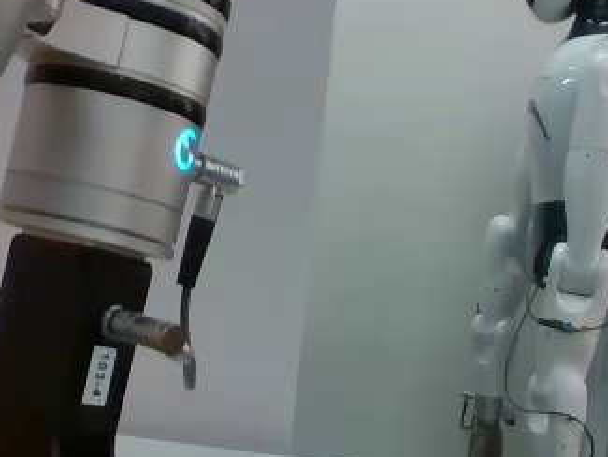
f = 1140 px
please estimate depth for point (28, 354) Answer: 0.320 m
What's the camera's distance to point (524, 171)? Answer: 2.208 m
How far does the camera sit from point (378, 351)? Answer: 2.577 m
